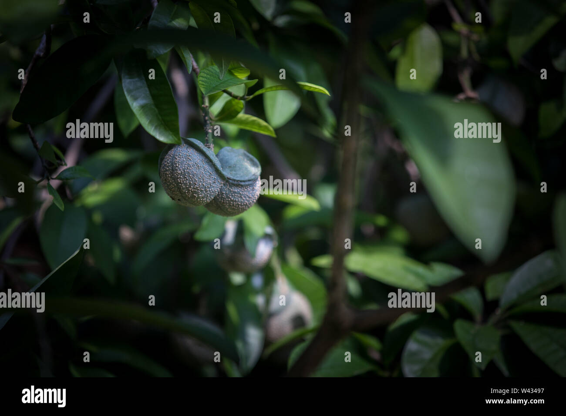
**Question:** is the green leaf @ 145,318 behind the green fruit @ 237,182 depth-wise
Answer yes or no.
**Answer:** No

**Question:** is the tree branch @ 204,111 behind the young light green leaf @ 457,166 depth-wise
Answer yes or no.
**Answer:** Yes

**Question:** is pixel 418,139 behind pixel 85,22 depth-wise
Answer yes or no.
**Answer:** No

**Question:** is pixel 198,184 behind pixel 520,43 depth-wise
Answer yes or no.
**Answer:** No

